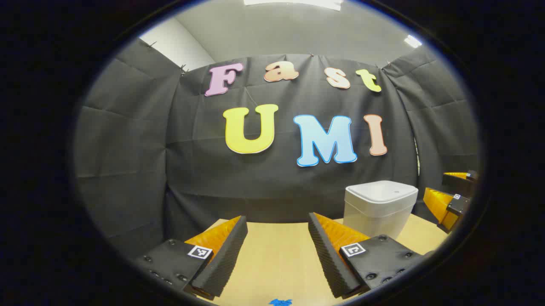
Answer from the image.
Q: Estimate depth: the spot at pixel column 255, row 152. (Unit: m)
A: 0.762 m.
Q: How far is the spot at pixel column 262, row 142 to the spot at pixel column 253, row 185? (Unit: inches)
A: 11.3 in.
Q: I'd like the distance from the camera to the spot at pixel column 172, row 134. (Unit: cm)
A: 79.4 cm.
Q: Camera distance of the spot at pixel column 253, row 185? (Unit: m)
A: 0.760 m.
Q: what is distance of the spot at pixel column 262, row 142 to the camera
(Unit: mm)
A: 760 mm.
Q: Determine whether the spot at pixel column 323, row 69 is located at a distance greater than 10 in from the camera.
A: Yes.
